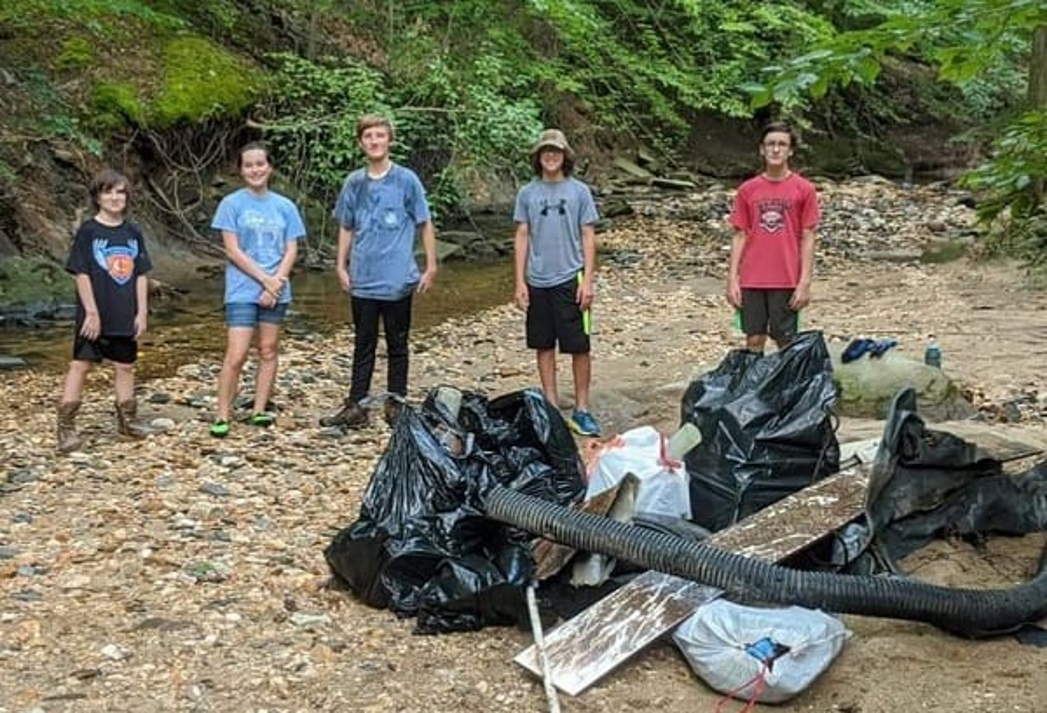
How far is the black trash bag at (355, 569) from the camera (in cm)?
409.8
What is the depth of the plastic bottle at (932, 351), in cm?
676.6
